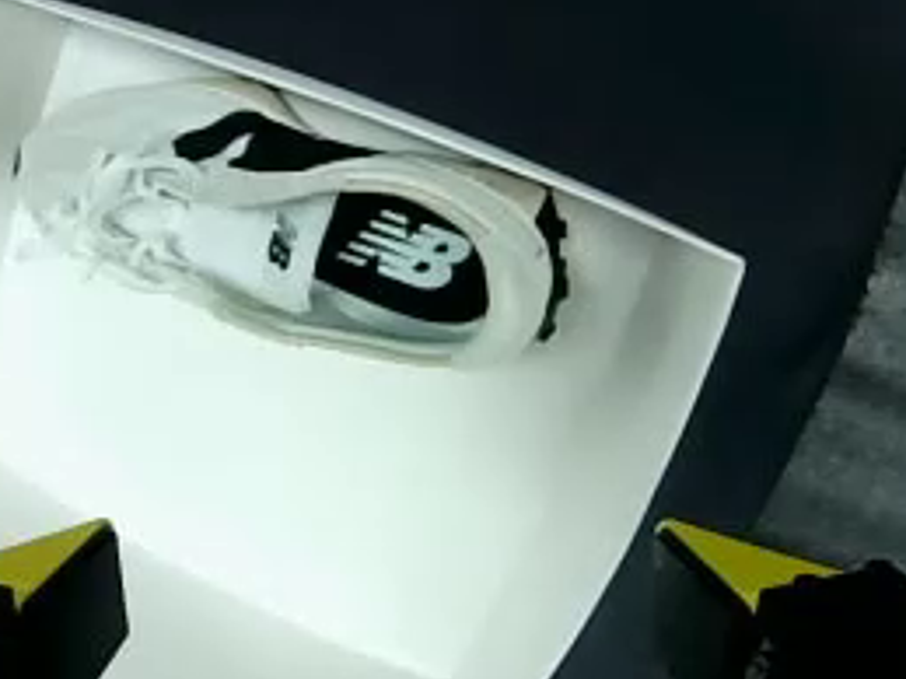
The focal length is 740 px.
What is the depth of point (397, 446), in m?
0.39
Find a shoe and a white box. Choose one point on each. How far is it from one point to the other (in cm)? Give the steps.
Shoe: pixel (190, 187), depth ≈ 31.6 cm
White box: pixel (369, 544), depth ≈ 40.1 cm
Difference across the image ≈ 20.9 cm
Depth difference = 40.1 - 31.6 = 8.5 cm
Total distance = sqrt(difference across the image^2 + depth difference^2) = sqrt(20.9^2 + 8.5^2) = 22.6 cm
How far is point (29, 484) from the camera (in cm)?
44.0
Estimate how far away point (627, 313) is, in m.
0.36
